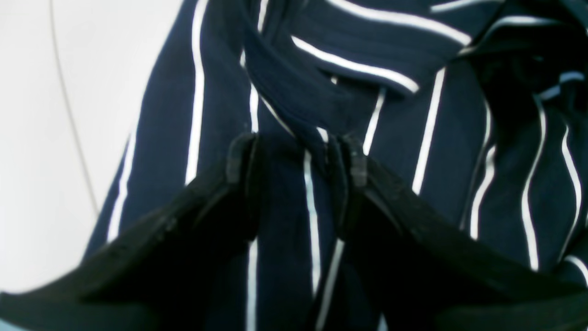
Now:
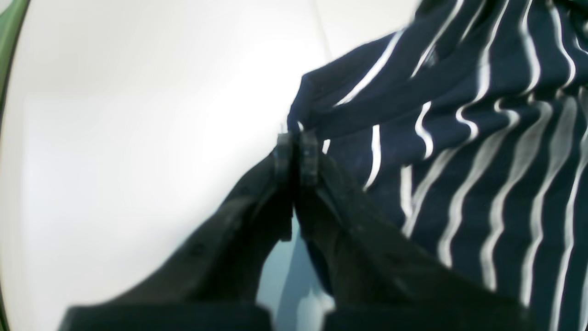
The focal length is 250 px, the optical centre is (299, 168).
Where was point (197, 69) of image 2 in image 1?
out of view
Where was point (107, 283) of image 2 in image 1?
out of view
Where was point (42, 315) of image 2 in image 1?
out of view
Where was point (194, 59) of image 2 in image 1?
out of view
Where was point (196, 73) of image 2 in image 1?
out of view
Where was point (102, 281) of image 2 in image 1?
out of view
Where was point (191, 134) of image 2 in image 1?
out of view
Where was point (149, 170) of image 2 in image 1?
out of view
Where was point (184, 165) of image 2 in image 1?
out of view
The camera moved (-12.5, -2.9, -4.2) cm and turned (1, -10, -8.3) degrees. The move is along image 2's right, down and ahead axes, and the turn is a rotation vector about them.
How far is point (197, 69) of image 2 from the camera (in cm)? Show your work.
Match in image 1: out of view, so can't triangulate
Depth by eye ≈ 22.6 cm
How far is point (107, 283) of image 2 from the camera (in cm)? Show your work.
Match in image 1: out of view, so can't triangulate
Depth by eye ≈ 19.6 cm
